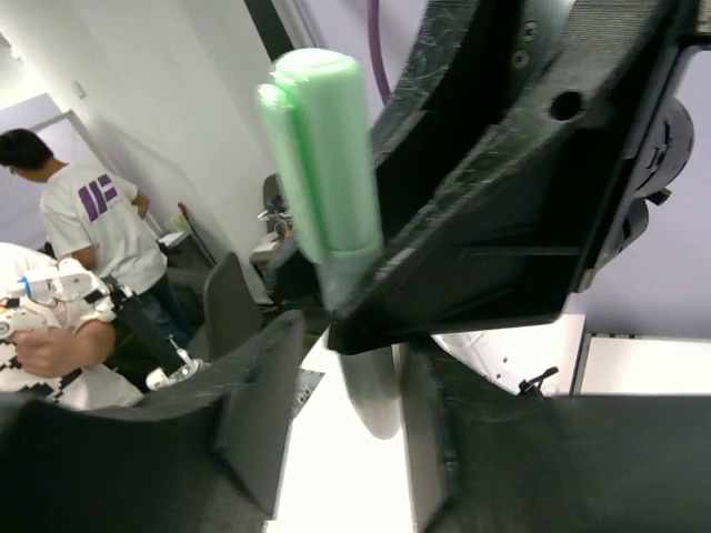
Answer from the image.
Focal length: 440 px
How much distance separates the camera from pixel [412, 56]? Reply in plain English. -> The distance from the camera to pixel [412, 56] is 14.1cm.
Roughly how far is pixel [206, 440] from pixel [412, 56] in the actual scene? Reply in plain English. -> The real-world distance between pixel [206, 440] and pixel [412, 56] is approximately 12.8cm.
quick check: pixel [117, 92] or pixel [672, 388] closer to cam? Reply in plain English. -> Looking at pixel [117, 92] and pixel [672, 388], the camera sits closer to pixel [672, 388].
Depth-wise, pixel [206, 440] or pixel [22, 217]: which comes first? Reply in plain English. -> Of pixel [206, 440] and pixel [22, 217], the lower depth value goes to pixel [206, 440].
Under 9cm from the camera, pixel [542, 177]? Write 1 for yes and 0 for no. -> 0
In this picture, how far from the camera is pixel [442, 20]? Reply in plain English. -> The camera sees pixel [442, 20] at a depth of 13.8cm.
